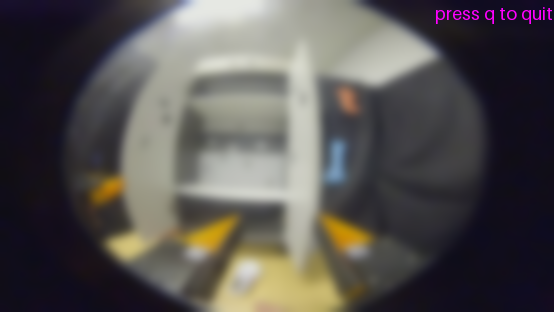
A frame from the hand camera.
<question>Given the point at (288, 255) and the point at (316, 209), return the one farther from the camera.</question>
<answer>point at (288, 255)</answer>
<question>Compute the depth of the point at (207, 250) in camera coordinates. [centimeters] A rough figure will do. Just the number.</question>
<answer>7</answer>
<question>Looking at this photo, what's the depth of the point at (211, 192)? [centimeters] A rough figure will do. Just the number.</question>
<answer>53</answer>
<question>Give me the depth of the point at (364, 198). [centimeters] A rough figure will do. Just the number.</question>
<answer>94</answer>
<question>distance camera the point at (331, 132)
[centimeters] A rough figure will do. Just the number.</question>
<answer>93</answer>
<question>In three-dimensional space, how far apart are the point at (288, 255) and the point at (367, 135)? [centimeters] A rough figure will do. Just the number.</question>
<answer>105</answer>
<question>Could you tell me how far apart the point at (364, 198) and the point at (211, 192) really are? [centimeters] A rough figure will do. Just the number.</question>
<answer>109</answer>
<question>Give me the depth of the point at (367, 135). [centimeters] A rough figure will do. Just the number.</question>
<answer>91</answer>
